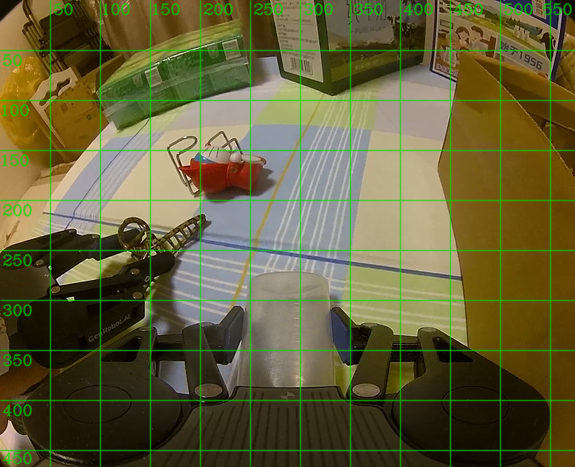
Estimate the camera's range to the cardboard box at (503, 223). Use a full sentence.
Relative to the camera, the cardboard box at (503, 223) sits at a depth of 11.1 centimetres.
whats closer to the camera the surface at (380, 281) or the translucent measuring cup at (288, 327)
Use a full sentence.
Comparing how far the surface at (380, 281) and the translucent measuring cup at (288, 327) are from the camera, the nearer is the translucent measuring cup at (288, 327).
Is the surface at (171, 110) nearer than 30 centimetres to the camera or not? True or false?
false
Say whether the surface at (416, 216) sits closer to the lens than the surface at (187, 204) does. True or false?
true
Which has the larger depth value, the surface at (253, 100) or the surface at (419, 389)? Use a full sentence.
Of the surface at (253, 100) and the surface at (419, 389), the more distant from the viewpoint is the surface at (253, 100).
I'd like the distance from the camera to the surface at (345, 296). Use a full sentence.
The surface at (345, 296) appears at a camera distance of 18.3 centimetres.
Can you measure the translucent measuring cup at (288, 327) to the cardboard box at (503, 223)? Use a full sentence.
Between the translucent measuring cup at (288, 327) and the cardboard box at (503, 223), the distance is 12.8 centimetres.
